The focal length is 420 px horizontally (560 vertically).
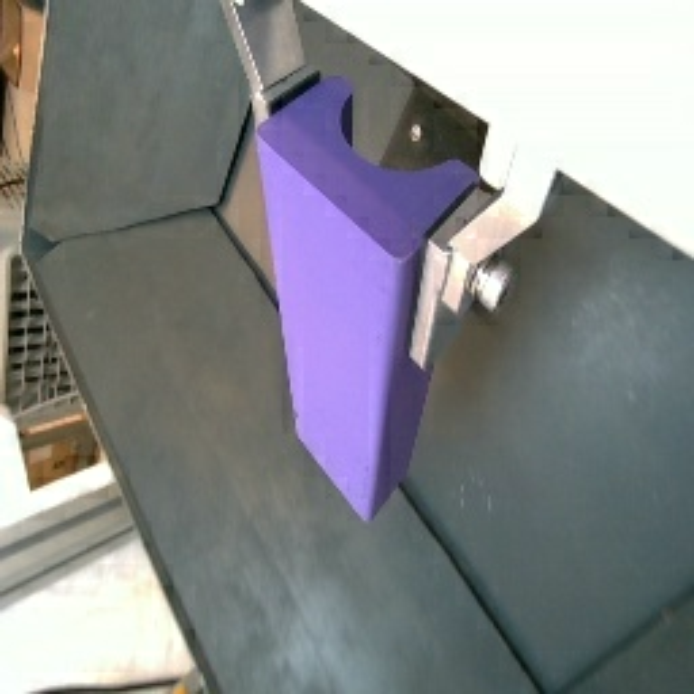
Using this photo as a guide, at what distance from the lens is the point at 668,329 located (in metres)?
0.269

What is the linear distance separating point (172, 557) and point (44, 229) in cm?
36.0

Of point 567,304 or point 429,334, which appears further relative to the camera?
point 567,304

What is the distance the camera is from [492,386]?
33.9cm

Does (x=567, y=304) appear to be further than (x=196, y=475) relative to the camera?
No

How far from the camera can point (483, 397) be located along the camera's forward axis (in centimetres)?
34.4

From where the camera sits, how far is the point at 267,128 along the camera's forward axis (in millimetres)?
125

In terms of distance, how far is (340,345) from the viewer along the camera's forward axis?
148 millimetres

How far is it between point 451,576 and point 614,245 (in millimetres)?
231

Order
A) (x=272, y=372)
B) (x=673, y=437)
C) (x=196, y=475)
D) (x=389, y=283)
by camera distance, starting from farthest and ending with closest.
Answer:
(x=272, y=372), (x=196, y=475), (x=673, y=437), (x=389, y=283)

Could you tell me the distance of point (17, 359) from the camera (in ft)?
3.551

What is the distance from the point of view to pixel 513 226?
95mm

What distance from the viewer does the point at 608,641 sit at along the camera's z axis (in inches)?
11.99

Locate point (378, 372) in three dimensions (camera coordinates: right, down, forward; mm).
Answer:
(13, 6, 138)

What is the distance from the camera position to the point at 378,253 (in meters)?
0.107

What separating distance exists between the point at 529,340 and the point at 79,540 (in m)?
0.443

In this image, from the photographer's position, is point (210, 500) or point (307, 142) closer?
point (307, 142)

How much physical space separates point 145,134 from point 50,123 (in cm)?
10.6

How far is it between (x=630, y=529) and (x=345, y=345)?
0.266 meters

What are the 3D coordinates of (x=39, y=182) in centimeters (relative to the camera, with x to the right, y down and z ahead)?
(-35.7, -14.7, 49.9)

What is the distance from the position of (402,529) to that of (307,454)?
102mm

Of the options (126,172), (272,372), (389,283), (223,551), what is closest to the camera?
(389,283)

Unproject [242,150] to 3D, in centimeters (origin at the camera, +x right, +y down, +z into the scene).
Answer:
(-11.1, -16.9, 48.4)
